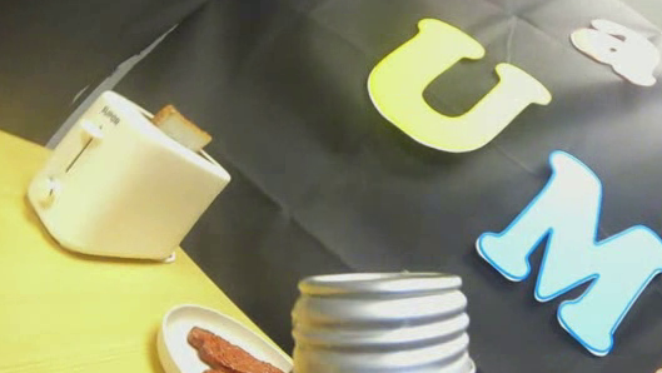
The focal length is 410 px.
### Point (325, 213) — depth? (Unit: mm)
Approx. 675 millimetres.

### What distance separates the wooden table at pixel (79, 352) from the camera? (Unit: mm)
Approx. 263 millimetres.

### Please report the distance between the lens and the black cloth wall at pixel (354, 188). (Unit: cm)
Approx. 68.5 centimetres.

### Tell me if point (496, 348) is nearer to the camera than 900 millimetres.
Yes.

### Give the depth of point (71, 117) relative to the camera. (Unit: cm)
Approx. 79.8 centimetres.

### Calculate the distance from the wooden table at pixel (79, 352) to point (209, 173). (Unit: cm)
Approx. 30.1 centimetres.

